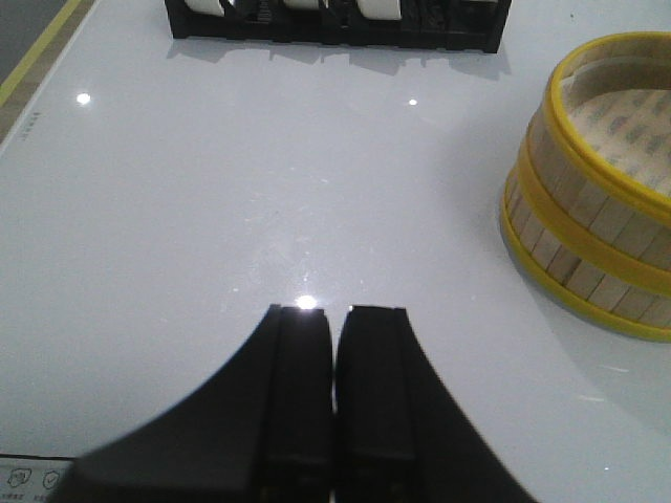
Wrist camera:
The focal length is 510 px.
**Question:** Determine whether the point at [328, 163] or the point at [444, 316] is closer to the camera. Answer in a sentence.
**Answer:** The nearer one is the point at [444, 316].

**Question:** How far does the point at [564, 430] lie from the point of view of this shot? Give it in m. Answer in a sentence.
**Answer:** The point at [564, 430] sits about 0.345m away.

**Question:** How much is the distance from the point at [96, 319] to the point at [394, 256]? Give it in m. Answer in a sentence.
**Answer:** That's roughly 0.238m.

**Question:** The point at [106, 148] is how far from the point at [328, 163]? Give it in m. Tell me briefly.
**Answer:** ~0.220m

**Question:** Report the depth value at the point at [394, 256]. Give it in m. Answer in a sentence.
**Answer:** It's roughly 0.435m from the lens.

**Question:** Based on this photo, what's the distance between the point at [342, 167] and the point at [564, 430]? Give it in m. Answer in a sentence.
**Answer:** That's roughly 0.290m.

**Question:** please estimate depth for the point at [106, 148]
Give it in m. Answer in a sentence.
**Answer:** It's 0.511m away.

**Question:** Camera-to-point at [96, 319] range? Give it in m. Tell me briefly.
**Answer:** 0.390m or so.

